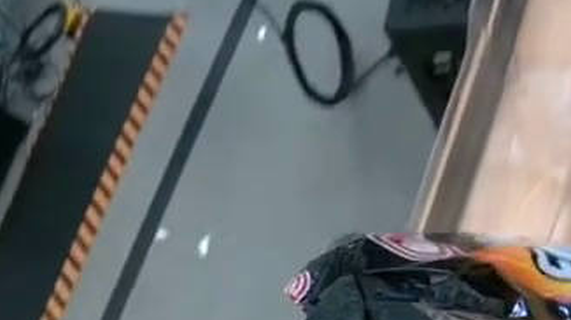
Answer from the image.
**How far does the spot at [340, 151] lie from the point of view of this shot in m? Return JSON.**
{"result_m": 1.56}

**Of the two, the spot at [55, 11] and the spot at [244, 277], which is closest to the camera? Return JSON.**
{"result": "spot at [244, 277]"}

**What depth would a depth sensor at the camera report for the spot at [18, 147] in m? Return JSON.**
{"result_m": 2.20}

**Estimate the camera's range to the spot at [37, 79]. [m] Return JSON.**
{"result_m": 2.32}

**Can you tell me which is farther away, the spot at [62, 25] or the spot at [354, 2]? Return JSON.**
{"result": "spot at [62, 25]"}

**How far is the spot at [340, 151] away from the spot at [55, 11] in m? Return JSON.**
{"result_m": 1.50}

